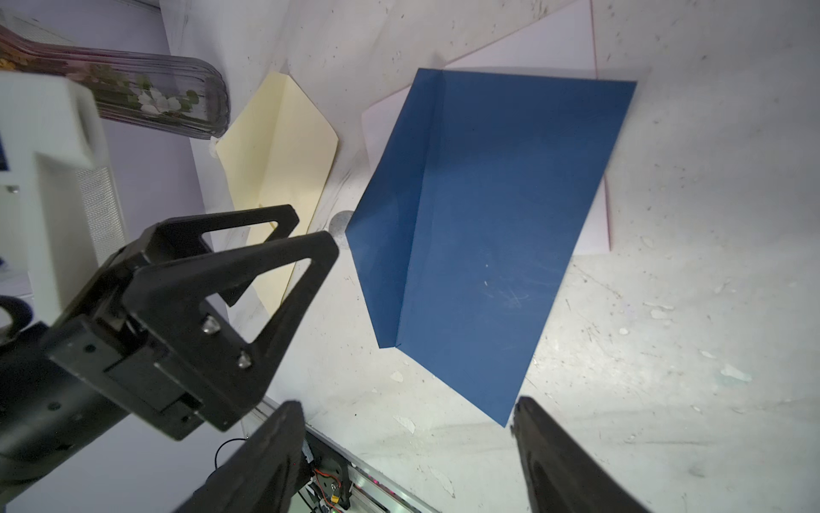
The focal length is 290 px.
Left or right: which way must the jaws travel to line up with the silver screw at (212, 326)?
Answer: left
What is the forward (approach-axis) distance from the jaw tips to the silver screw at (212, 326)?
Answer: 2.8cm
